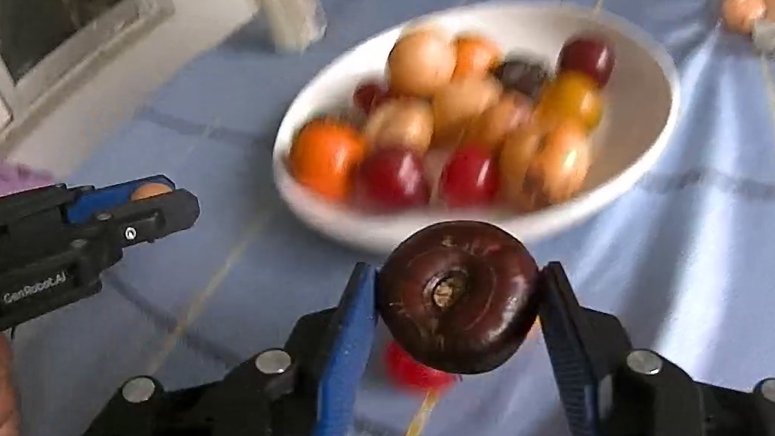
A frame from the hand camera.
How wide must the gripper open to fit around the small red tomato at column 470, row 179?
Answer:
1.1 inches
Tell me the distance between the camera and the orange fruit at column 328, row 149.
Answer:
9.4 inches
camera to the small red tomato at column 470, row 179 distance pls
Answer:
8.7 inches
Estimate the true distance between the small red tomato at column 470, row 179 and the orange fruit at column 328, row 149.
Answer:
3.0 inches
